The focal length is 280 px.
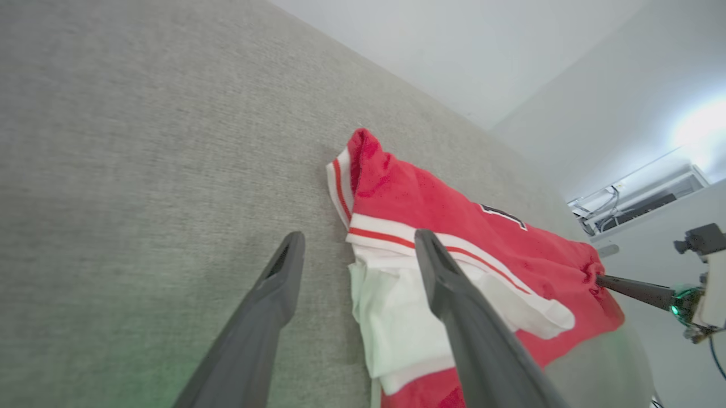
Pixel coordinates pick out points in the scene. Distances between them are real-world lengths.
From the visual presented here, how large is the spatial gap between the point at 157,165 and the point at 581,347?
16.17 inches

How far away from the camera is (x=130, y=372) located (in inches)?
3.56

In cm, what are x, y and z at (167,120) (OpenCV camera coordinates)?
(-10.0, -4.8, 13.8)

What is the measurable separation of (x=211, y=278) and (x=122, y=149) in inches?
2.77

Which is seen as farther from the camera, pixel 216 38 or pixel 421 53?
pixel 421 53

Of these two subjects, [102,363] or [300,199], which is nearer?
[102,363]

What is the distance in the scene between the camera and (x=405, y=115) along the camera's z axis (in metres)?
0.296

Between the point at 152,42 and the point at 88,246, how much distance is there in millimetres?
130

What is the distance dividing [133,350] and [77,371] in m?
0.016

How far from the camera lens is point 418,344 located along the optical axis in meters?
0.132

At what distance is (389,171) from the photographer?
0.168 m

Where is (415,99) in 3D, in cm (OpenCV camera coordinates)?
(6.4, -14.3, 34.1)

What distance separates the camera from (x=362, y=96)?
0.870ft

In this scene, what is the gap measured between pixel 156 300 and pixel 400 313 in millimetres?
102

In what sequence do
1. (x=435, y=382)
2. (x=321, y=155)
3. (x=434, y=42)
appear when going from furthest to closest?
(x=434, y=42)
(x=321, y=155)
(x=435, y=382)

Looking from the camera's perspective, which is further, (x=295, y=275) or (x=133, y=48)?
(x=133, y=48)

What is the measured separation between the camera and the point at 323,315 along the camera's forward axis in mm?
138

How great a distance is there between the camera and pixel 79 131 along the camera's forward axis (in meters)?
0.113

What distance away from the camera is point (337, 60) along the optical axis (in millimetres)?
278

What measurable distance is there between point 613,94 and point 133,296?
1095 mm

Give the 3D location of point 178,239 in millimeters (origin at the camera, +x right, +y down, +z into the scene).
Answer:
(-79, 11, 116)

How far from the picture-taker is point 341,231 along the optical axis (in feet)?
0.547

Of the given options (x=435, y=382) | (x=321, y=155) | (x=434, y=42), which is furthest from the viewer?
(x=434, y=42)
